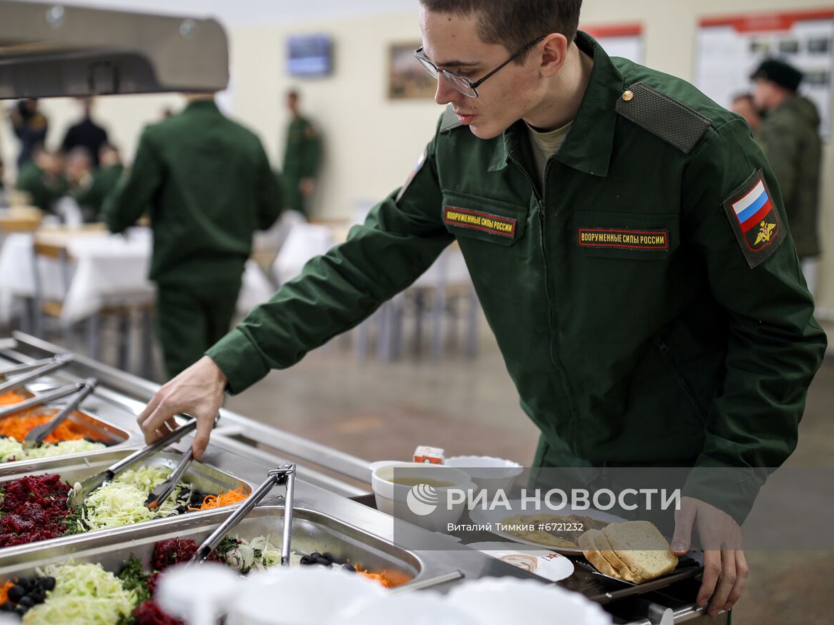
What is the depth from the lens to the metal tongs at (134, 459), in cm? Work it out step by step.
Edges: (68, 500), (194, 418)
True size parallel to the image plane ≈ 23.0 cm
Size in pixels = sqrt((194 - 68)^2 + (500 - 418)^2) = 150 px
Focal length ≈ 930 px
Distance from the camera = focal length * true size / size in pixels = 930 * 23.0 / 150 = 142.6 cm
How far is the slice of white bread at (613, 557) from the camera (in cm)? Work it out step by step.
Edges: (599, 531), (634, 581)
True size parallel to the image plane ≈ 7.4 cm
Size in pixels = sqrt((634 - 599)^2 + (581 - 531)^2) = 61 px
Distance from the camera = focal length * true size / size in pixels = 930 * 7.4 / 61 = 112.8 cm
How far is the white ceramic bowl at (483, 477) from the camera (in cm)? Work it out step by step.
Edges: (444, 460), (523, 473)
True size parallel to the image plane ≈ 12.0 cm
Size in pixels = sqrt((523 - 444)^2 + (473 - 460)^2) = 80 px
Distance from the camera = focal length * true size / size in pixels = 930 * 12.0 / 80 = 139.5 cm
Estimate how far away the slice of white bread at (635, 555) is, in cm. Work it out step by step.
Edges: (622, 522), (654, 579)
True size parallel to the image plane ≈ 8.1 cm
Size in pixels = sqrt((654 - 622)^2 + (579 - 522)^2) = 65 px
Distance from the camera = focal length * true size / size in pixels = 930 * 8.1 / 65 = 115.9 cm
